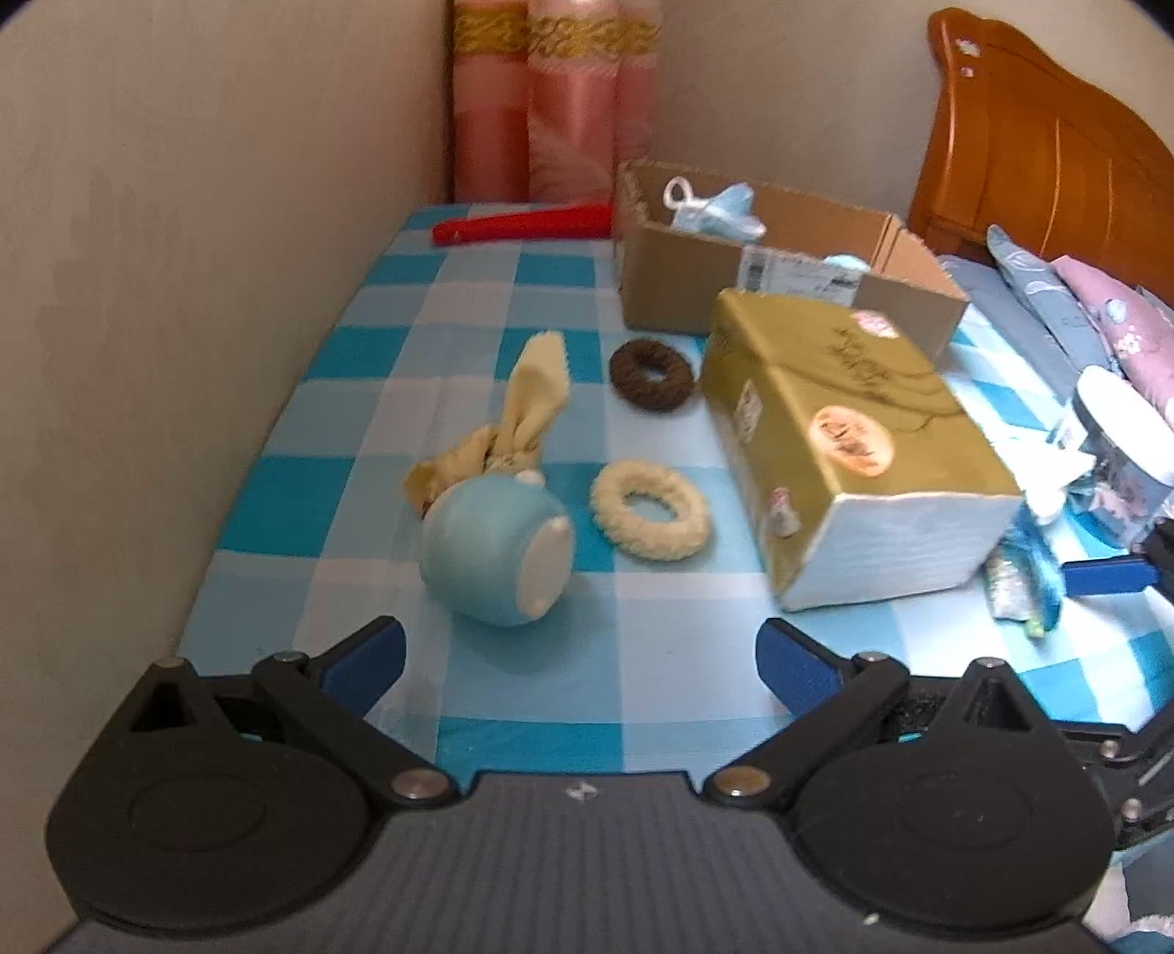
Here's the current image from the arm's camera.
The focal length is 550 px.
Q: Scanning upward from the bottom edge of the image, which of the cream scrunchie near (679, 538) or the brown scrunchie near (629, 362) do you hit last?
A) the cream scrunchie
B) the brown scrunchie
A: B
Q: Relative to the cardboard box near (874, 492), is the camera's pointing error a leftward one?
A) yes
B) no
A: A
